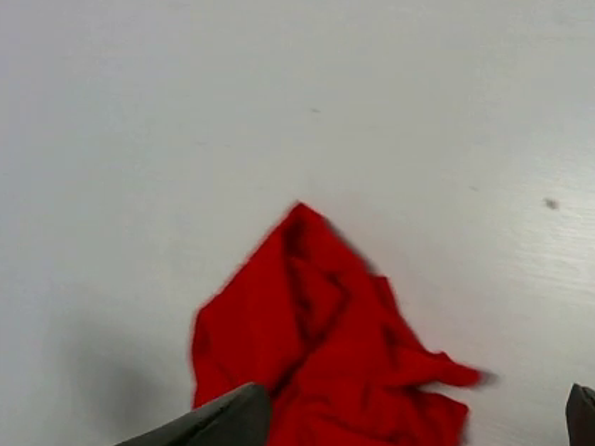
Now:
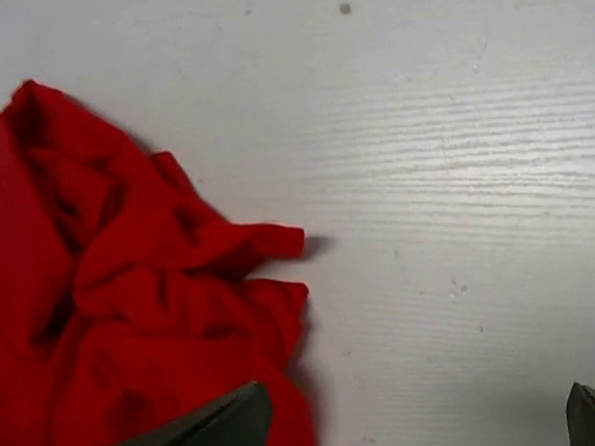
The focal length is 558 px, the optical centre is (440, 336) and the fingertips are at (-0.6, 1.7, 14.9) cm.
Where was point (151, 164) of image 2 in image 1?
[371, 283]
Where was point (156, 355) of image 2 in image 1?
[349, 444]
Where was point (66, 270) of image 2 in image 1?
[295, 352]
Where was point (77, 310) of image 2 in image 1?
[296, 385]
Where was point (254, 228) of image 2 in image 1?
[441, 356]
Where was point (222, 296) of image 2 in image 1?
[405, 408]
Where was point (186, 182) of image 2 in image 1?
[395, 305]
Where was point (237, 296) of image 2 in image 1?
[416, 410]
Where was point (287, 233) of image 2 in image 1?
[466, 364]
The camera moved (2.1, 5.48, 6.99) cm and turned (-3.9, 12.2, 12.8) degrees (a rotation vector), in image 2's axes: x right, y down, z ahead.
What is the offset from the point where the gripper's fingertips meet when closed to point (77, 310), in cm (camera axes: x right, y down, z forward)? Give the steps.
Same point in image 1: (296, 385)
Lens distortion: small
Without the rotation = (296, 385) rotated by (3.9, -12.2, -12.8) degrees = (174, 396)
Disparity in x = 174 − 77 = 97 px
Pixels from centre = 174 − 440 = -266 px
Depth = (focal length × move right − pixels from centre × move ahead) ÷ disparity = (558 × 2.1 − (-266) × 6.99) ÷ 97 = (1171.8 − (-1859.34)) ÷ 97 = 3031.14 ÷ 97 = 31.2 cm
Right of the camera ≈ -20.6 cm
Down from the camera ≈ -1.5 cm
From the fingertips = (right, down, depth) − fingertips = (-20.6, -1.5, 31.2) − (-0.6, 1.7, 14.9) = (-20.0, -3.2, 16.3) cm
Between the fingers? no
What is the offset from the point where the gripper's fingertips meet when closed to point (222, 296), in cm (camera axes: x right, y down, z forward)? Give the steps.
Same point in image 1: (405, 408)
Lens distortion: small
Without the rotation = (405, 408) rotated by (3.9, -12.2, -12.8) degrees = (297, 391)
Disparity in y = 391 − 296 = 95 px
Pixels from centre = 391 − 336 = 55 px
Depth = (focal length × move down − pixels from centre × move ahead) ÷ disparity = (558 × 5.48 − 55 × 6.99) ÷ 95 = (3057.84 − 384.45) ÷ 95 = 2673.39 ÷ 95 = 28.1 cm
Right of the camera = (x − centre x) × depth ÷ focal length = (222 − 440) × 28.1 ÷ 558 = -11.0 cm
Down from the camera = (y − centre y) × depth ÷ focal length = (296 − 336) × 28.1 ÷ 558 = -2.0 cm
From the fingertips = (right, down, depth) − fingertips = (-11.0, -2.0, 28.1) − (-0.6, 1.7, 14.9) = (-10.4, -3.7, 13.2) cm
Between the fingers? no
